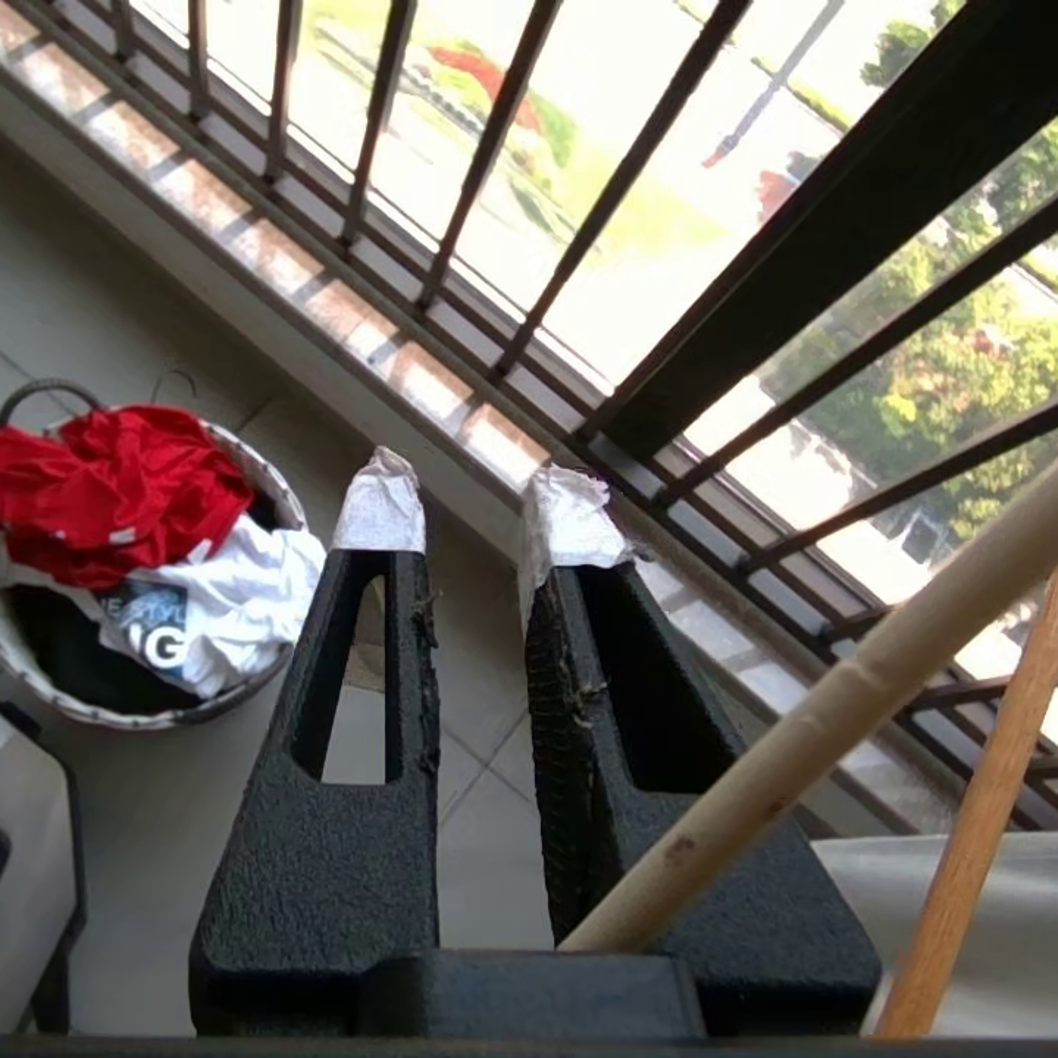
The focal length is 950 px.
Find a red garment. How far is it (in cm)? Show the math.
Location: (109, 497)
Edges: (92, 413), (122, 578)
Span in the image = sqrt((122 - 92)^2 + (578 - 413)^2) = 168 px
True span: about 17.7 cm
Depth = focal length * true span / span in the image = 950 * 17.7 / 168 = 100.1 cm
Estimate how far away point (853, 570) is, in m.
1.114
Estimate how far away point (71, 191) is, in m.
1.453
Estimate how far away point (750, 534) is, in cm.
115.2
